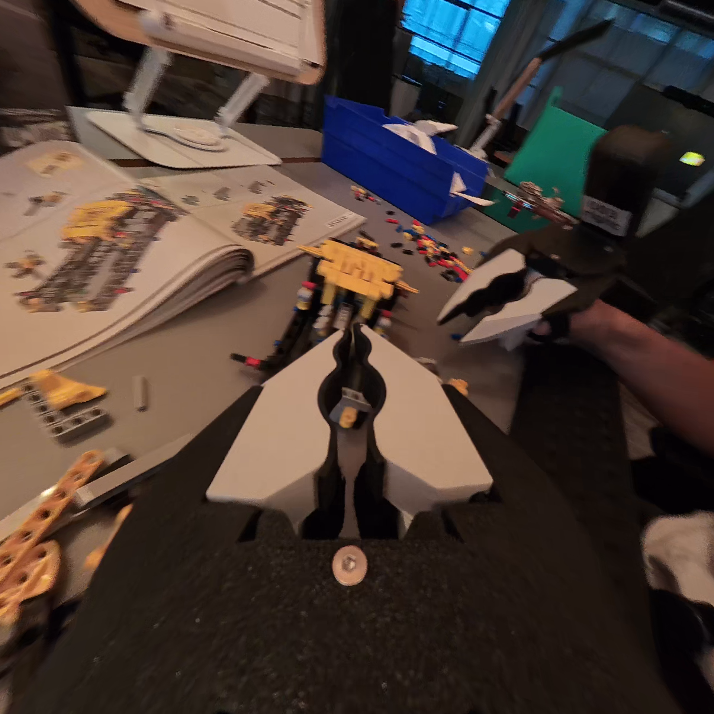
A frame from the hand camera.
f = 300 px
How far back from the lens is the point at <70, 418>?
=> 15.2 cm.
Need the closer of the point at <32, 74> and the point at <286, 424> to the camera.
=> The point at <286, 424>.
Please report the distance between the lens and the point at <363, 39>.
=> 117.2 cm.
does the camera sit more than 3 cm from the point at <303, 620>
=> Yep.
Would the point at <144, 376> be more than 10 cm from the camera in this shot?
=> Yep.
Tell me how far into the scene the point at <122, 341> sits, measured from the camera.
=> 19.9 cm.
